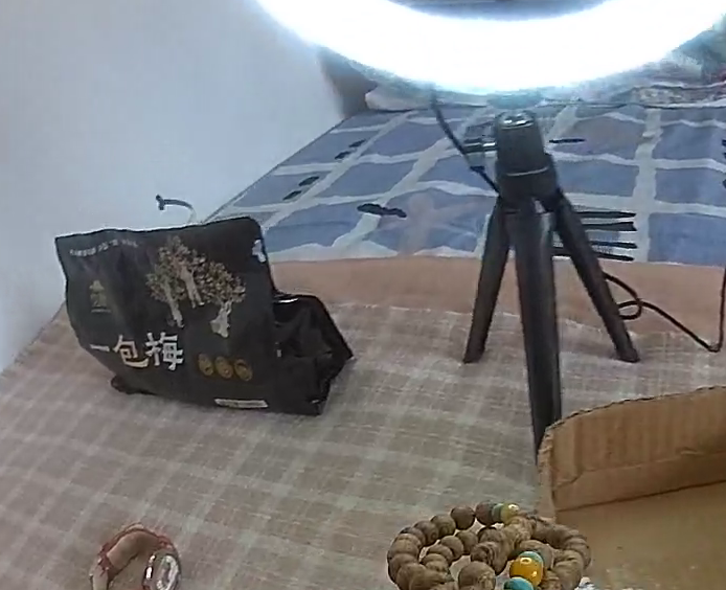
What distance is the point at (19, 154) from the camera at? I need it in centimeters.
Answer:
66.3 centimeters.
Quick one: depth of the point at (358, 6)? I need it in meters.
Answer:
0.280 meters.
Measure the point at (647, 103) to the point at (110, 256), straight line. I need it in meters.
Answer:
0.887 meters.
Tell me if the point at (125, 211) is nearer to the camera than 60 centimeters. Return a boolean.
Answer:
False
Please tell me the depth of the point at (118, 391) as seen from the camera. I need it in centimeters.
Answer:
54.3 centimeters.
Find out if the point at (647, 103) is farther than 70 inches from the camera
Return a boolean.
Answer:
False
